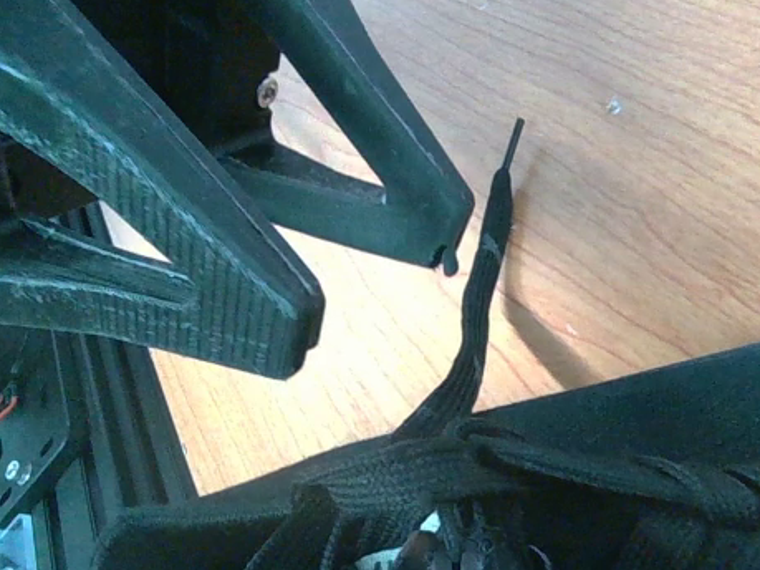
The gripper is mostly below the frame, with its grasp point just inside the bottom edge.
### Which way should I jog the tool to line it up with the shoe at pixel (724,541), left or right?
That's right.

